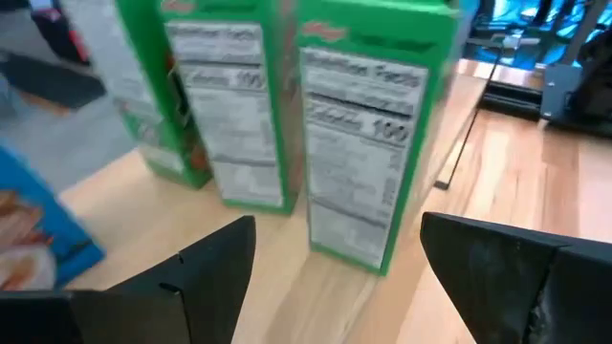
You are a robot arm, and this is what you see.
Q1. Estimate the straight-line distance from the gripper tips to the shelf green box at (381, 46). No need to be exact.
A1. 6 cm from the fingertips.

